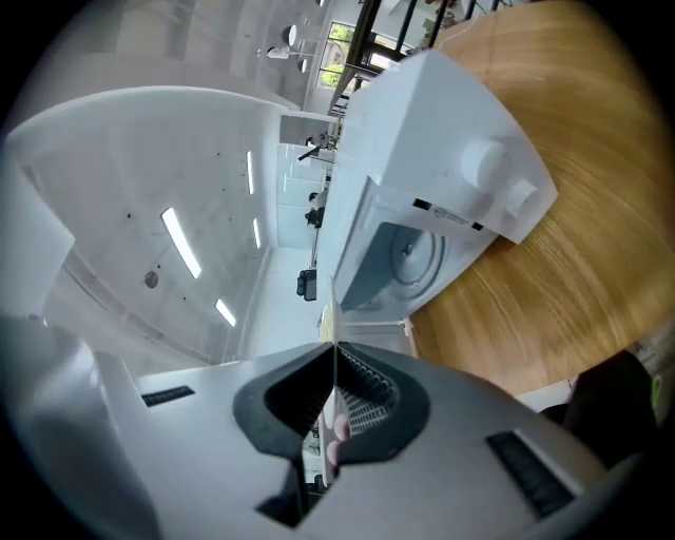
1. What depth would a depth sensor at the camera report for pixel (x=305, y=283)?
(A) 2.9 m
(B) 11.1 m
(C) 5.7 m
(D) 21.8 m
A
2. What depth would a depth sensor at the camera report for pixel (x=475, y=199)? No need to be exact.
0.1 m
3. What depth would a depth sensor at the camera report for pixel (x=266, y=191)?
(A) 9.5 m
(B) 18.5 m
(C) 35.9 m
(D) 4.9 m
D
